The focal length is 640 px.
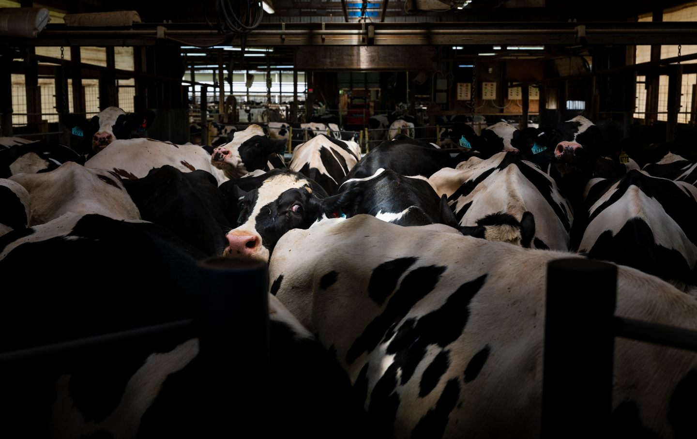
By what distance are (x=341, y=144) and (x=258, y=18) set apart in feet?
10.2

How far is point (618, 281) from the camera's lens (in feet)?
6.57

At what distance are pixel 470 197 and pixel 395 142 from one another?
2.89m

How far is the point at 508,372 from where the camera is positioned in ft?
6.43

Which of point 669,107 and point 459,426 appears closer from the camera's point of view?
point 459,426

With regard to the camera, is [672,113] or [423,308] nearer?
[423,308]

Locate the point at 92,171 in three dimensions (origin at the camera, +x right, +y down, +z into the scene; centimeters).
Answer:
(-202, -38, 502)

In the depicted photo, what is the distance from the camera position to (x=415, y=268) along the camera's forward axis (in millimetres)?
2711

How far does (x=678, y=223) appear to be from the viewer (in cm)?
475

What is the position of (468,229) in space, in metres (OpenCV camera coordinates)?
(0.72, 0.06, 3.81)

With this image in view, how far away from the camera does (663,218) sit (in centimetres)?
422

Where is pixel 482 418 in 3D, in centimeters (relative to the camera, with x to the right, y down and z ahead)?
(41, 61, 196)

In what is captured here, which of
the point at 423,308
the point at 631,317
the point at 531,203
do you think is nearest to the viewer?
the point at 631,317

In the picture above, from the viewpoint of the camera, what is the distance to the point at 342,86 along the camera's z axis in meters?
41.7

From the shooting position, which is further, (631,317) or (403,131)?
(403,131)

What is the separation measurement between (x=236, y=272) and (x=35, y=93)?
12.2 metres

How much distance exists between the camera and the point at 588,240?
4375 millimetres

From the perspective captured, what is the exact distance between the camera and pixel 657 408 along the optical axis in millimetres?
1662

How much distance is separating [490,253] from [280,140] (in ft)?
21.2

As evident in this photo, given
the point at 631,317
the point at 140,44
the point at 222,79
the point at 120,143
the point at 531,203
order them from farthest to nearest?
the point at 222,79, the point at 140,44, the point at 120,143, the point at 531,203, the point at 631,317

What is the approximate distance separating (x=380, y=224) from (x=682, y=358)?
5.63ft

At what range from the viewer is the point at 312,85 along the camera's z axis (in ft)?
77.0

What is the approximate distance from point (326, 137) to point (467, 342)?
24.0 feet
